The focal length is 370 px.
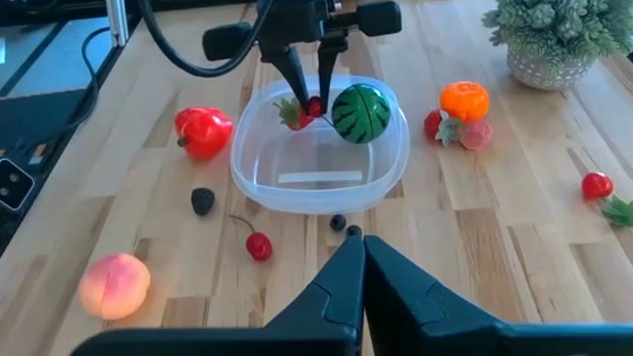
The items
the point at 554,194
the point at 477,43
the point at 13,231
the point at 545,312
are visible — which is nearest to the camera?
the point at 545,312

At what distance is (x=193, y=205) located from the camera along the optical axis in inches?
14.82

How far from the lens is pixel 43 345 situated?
0.31 m

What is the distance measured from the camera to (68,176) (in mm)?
439

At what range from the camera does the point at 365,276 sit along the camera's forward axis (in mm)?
82

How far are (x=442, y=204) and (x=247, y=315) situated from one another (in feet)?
0.68

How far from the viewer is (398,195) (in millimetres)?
369

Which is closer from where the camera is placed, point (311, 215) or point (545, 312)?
point (545, 312)

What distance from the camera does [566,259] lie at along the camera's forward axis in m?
0.30

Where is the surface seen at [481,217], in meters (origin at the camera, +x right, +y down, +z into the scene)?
(0.157, 0.037, 0.343)

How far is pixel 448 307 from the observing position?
0.206ft

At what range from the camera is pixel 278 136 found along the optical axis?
1.462 feet

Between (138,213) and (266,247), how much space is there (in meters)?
0.15

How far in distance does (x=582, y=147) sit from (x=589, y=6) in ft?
0.47

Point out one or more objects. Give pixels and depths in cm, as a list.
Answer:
- peach (114, 284): 29.8 cm
- red cherry (259, 246): 33.3 cm
- strawberry (436, 126): 40.6 cm
- orange (464, 102): 39.6 cm
- small red tomato (597, 186): 33.3 cm
- dark blackberry (203, 201): 37.4 cm

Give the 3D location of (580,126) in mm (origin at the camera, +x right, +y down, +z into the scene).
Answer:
(300, -59, 405)

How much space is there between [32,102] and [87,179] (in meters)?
0.21

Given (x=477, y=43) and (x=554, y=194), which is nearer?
(x=554, y=194)
